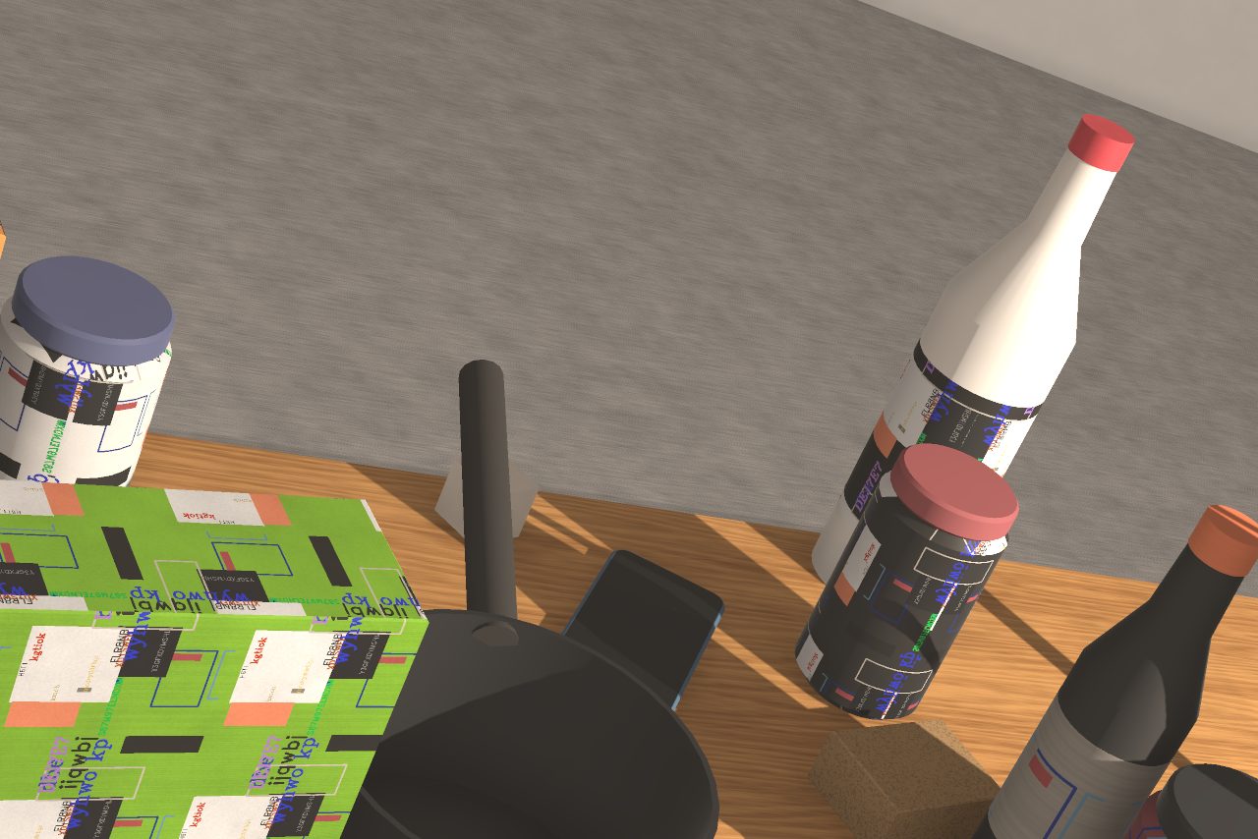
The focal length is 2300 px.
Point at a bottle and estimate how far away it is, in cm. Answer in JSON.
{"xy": [1127, 699], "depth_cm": 103.1}
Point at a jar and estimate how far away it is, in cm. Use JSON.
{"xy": [80, 371], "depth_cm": 103.6}
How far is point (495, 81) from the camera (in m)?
3.421
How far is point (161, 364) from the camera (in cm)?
106.6
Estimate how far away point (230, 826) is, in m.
0.769
